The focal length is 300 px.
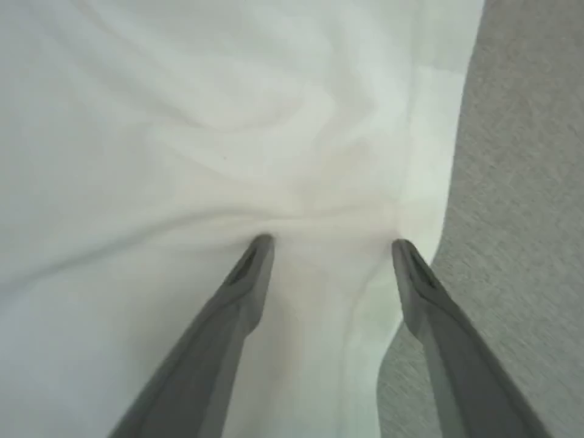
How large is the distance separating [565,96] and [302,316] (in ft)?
0.528

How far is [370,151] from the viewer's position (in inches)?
4.58

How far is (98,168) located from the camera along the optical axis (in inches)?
4.61

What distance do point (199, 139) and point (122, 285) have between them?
0.061 m

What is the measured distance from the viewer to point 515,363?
123mm

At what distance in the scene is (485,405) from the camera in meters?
0.054

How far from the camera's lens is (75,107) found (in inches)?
4.68

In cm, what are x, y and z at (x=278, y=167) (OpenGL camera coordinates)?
(-0.5, 2.0, -11.8)

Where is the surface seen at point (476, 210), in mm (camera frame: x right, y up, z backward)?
(81, 4, -125)

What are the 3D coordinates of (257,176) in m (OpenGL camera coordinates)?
(-0.013, 0.017, -0.118)

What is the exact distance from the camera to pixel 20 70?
0.117 meters

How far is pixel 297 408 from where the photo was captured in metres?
0.121

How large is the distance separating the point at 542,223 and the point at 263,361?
0.448 ft

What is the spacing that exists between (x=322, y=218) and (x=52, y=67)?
118 millimetres

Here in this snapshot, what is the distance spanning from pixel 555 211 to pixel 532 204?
0.013m

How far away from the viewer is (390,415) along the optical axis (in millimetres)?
124

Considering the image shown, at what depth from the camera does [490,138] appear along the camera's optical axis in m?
0.127

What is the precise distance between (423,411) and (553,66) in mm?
171
